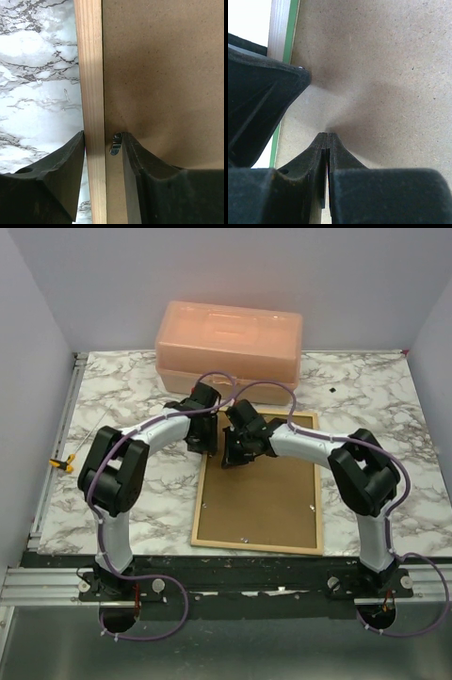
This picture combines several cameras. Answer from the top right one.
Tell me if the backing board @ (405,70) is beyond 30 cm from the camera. No
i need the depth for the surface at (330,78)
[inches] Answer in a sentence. From where the picture was taken, the surface at (330,78) is about 5.2 in away.
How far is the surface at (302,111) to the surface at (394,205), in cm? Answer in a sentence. The actual distance between the surface at (302,111) and the surface at (394,205) is close to 13.1 cm.
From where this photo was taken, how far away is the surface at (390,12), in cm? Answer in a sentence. Seen from the camera, the surface at (390,12) lies at a depth of 10.1 cm.
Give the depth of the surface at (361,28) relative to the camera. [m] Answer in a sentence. Measured from the camera, the surface at (361,28) is 0.110 m away.
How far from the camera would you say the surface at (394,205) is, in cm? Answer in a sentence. The surface at (394,205) appears at a camera distance of 3.0 cm.
